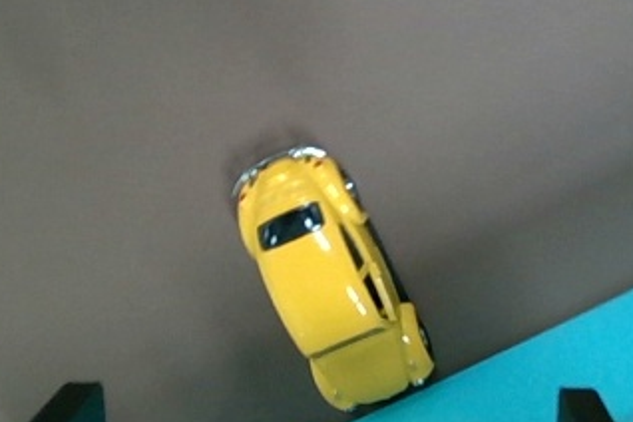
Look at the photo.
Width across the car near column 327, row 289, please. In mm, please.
48 mm

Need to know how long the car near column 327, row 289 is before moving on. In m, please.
0.106 m

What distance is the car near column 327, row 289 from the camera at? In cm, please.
28.3 cm

